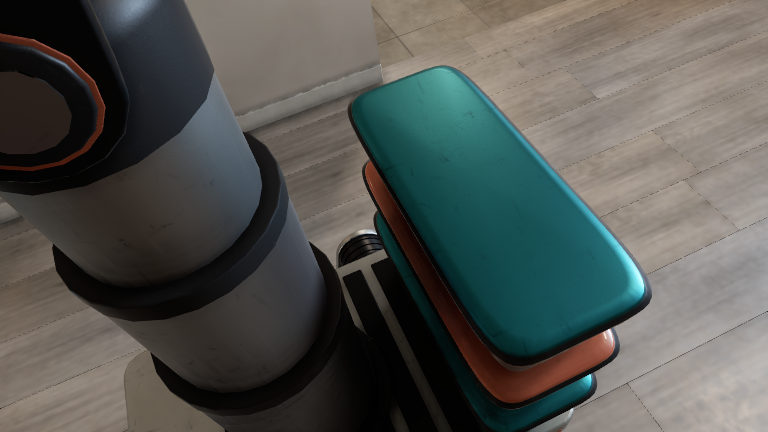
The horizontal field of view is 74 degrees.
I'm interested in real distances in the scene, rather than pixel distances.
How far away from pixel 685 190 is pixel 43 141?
59.99 inches

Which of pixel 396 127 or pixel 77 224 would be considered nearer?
pixel 77 224

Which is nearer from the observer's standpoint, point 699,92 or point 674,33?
point 699,92

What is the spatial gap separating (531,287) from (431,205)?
101 millimetres

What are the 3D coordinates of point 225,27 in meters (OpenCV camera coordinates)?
(-0.459, -0.546, 1.474)

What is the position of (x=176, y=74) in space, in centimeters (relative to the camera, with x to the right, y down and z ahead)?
(-8.8, -6.0, 21.7)

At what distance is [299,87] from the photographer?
171.8cm

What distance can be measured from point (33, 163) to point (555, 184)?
339 mm

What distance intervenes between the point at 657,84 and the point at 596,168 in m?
0.434

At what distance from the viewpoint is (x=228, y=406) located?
14.79 inches

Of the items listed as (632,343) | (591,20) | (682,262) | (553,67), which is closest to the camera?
(632,343)

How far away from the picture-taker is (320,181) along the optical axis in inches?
61.63

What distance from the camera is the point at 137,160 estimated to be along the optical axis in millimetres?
216

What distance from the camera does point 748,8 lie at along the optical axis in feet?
5.970

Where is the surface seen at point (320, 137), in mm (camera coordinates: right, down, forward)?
(-211, -260, 1687)

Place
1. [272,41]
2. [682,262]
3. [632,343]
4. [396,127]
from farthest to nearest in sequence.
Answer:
[272,41] → [682,262] → [632,343] → [396,127]

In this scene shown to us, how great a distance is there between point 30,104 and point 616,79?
1.803 meters

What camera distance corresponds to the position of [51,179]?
189 millimetres

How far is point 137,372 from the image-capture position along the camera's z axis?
25.26 inches

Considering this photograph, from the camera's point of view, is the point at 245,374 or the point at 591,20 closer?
the point at 245,374

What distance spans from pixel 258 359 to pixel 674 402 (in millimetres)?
1028

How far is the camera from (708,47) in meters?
1.719

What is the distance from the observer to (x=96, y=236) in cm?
24.0
